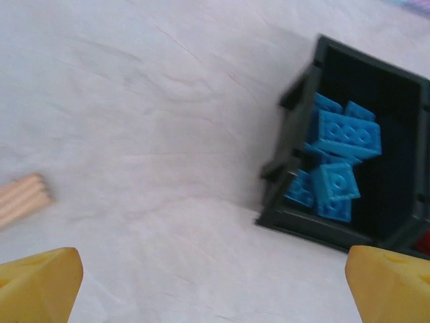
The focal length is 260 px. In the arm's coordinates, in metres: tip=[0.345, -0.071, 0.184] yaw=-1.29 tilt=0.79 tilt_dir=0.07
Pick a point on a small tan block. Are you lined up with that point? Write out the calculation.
Small tan block: pixel (23, 198)
Where the gripper would land if lowered vertically: (175, 253)
Gap right in the picture ≈ -0.132 m
Gap up in the picture ≈ 0.045 m
Picture right, in the arm's axes = (cos(yaw), sin(yaw)) = (cos(-1.29), sin(-1.29)) = (0.277, -0.961)
Picture up, in the arm's axes = (-sin(yaw), cos(yaw)) = (0.961, 0.277)
Move = gap right × picture right + gap up × picture up = -0.132 × (0.277, -0.961) + 0.045 × (0.961, 0.277) = (0.007, 0.139) m
Goal = tip + move = (0.345, -0.071) + (0.007, 0.139) = (0.352, 0.068) m
Distance to move = √(0.007² + 0.139²) = 0.139 m
Lined up (within 0.02 m)? 0.139 ≥ 0.02, so no
